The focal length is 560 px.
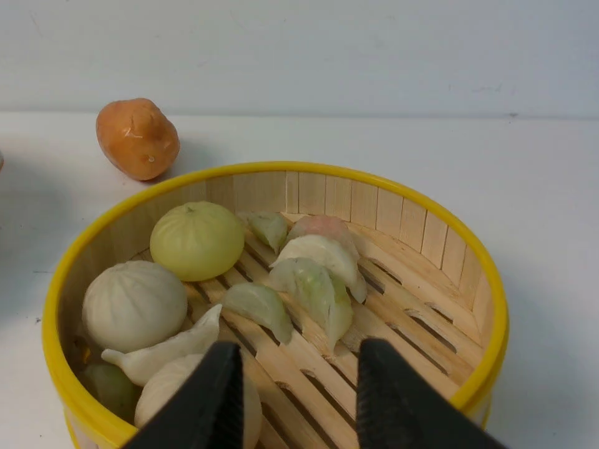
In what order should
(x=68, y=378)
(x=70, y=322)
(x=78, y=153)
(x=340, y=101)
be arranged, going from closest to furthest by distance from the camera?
(x=68, y=378), (x=70, y=322), (x=78, y=153), (x=340, y=101)

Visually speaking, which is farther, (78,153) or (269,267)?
(78,153)

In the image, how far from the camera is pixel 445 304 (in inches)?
12.47

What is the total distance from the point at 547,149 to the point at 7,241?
1.505 ft

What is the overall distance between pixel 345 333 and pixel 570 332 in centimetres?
14.1

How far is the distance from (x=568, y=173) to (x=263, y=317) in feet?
1.067

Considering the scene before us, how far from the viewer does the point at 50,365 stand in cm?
23.5

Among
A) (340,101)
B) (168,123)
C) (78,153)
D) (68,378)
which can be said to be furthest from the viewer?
(340,101)

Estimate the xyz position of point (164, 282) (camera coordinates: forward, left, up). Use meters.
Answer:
(0.284, 0.068, -0.030)

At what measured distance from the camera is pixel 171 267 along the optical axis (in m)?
0.315

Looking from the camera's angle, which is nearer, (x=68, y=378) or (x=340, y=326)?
(x=68, y=378)

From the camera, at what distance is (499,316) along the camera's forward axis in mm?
262

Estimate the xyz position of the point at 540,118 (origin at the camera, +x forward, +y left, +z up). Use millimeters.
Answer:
(577, -240, 105)

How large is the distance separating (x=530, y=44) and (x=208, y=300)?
406 mm

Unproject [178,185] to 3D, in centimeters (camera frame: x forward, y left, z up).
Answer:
(34.9, 7.5, 2.4)

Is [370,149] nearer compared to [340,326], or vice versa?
[340,326]

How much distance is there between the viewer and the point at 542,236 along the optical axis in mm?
414

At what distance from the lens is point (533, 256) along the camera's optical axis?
15.51 inches

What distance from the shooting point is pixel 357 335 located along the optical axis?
299 mm

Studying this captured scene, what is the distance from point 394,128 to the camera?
1.844 ft

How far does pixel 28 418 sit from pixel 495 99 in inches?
19.47

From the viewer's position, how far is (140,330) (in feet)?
0.869

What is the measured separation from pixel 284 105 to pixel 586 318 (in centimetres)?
35.7
